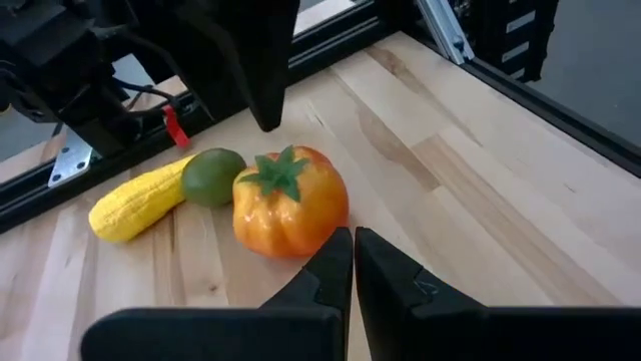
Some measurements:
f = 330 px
Input: What distance separates the yellow corn cob from the camera?
Output: ~0.282 m
Input: What distance separates the tomato from the camera?
Output: ~0.196 m
Input: Width across the tomato, please.
Output: ~0.075 m
